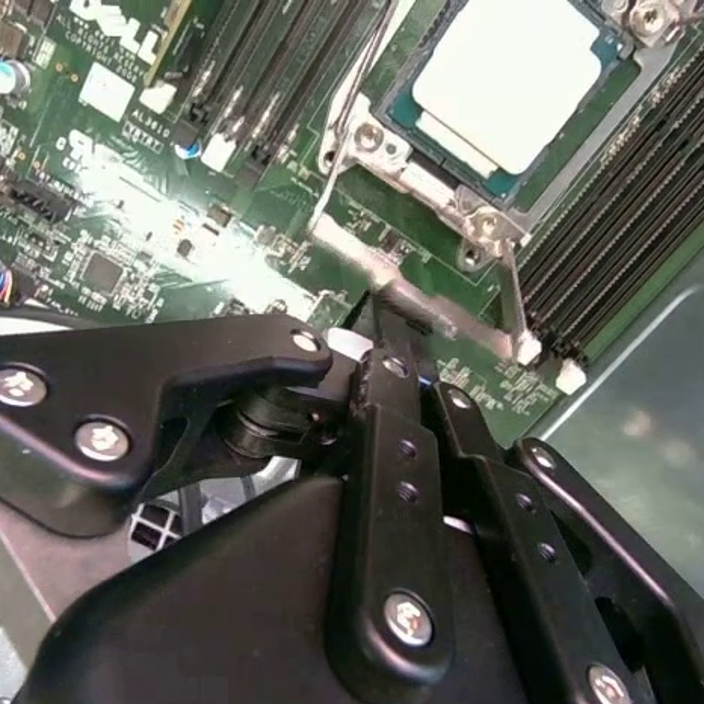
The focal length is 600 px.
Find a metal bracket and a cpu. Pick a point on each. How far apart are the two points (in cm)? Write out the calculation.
Metal bracket: at (447, 188), depth ≈ 18.6 cm
Cpu: at (515, 77), depth ≈ 17.0 cm
Difference across the image ≈ 3.2 cm
Depth difference = 18.6 − 17.0 = 1.6 cm
Distance = √(difference across the image² + depth difference²) = √(3.2² + 1.6²) = 3.6 cm
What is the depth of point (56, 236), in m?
0.198
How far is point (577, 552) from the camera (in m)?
0.111
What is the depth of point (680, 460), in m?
0.169
